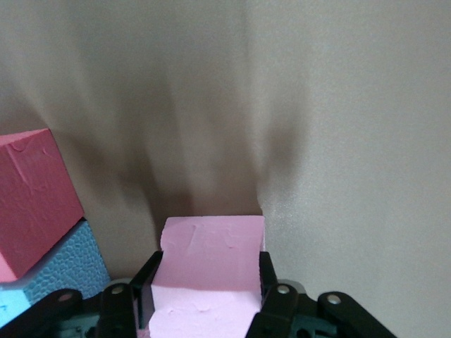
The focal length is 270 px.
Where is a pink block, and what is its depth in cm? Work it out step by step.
Position in the image: (39, 203)
Edge pixels: (41, 129), (41, 256)
Apparent size = 256 − 129 = 127 px
Real size ≈ 6.9 cm
Distance = focal length × real size ÷ apparent size = 270 × 6.9 ÷ 127 = 14.7 cm
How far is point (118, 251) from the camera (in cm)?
19.0
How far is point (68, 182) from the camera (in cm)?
16.7
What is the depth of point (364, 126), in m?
0.15
